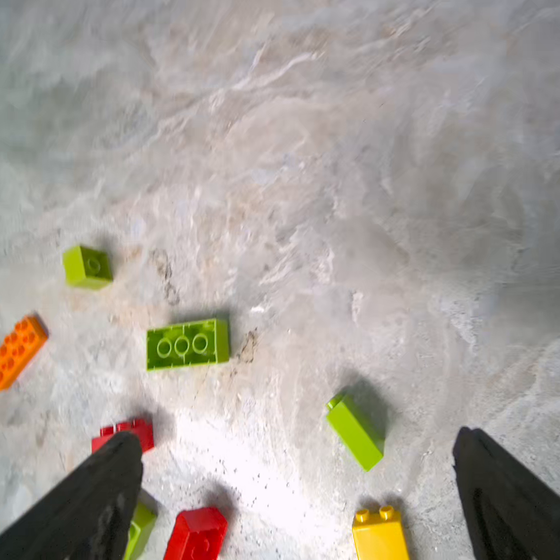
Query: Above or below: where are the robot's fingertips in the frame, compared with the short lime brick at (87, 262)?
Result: Below
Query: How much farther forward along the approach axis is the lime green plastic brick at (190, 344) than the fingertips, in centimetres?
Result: 14.7 centimetres
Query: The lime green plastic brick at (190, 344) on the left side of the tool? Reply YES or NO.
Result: YES
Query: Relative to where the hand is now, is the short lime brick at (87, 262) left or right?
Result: Left
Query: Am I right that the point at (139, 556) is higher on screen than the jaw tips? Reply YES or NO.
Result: NO
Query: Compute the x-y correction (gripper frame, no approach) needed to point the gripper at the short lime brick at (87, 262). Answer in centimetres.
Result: 18.9 centimetres left, 5.4 centimetres down
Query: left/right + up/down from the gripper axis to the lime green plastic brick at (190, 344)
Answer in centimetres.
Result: 8.2 centimetres left, 9.0 centimetres down
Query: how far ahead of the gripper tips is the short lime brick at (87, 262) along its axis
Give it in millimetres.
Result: 208 millimetres
